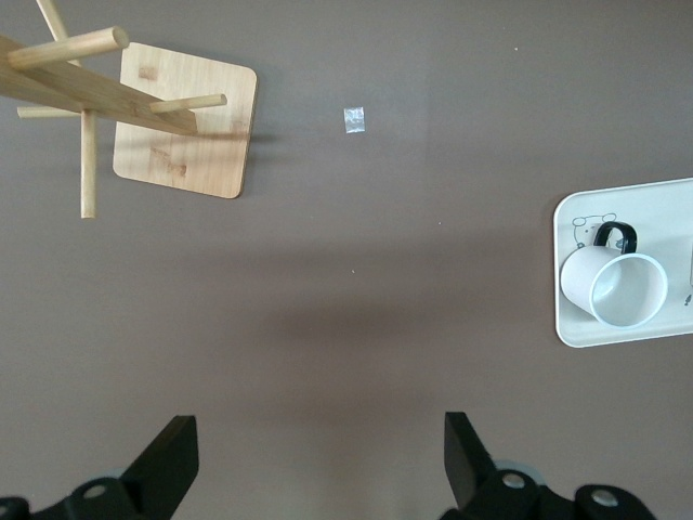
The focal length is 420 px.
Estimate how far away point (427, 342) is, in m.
0.59
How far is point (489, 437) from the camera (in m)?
0.62
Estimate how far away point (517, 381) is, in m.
0.61
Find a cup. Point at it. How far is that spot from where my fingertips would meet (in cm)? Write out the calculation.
Where the fingertips would meet: pixel (323, 423), depth ≈ 16.4 cm
Cup: pixel (617, 286), depth ≈ 57.8 cm
Forward = object depth − fingertip depth = 57.8 − 16.4 = 41.4 cm
Right of the fingertips ≈ 38.2 cm
Down from the fingertips ≈ -3.2 cm
Straight-line distance = √(forward² + right² + down²) = √(41.4² + 38.2² + (-3.2)²) = 56.4 cm
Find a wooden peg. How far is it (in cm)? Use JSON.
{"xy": [104, 40], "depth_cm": 20.1}
